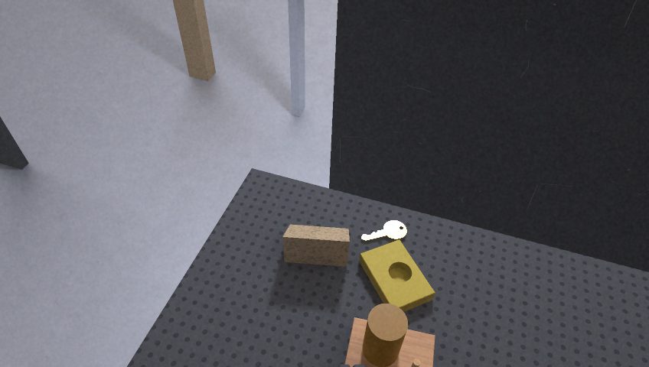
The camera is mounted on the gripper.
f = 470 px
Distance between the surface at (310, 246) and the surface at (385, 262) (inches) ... 2.7 inches
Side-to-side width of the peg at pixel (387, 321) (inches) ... 1.1 inches
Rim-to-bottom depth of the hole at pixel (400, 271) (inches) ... 0.4 inches
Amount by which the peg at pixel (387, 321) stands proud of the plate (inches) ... 1.8 inches
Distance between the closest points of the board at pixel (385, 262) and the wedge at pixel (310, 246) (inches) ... 0.4 inches
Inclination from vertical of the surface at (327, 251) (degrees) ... 0 deg
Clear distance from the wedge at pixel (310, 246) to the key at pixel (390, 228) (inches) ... 0.5 inches
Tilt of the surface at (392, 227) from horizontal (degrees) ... 0 deg
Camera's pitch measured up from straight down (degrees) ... 43 deg
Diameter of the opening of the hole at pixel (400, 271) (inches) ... 0.8 inches
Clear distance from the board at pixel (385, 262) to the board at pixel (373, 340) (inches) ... 0.6 inches
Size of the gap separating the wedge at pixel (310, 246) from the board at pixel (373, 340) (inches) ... 2.3 inches
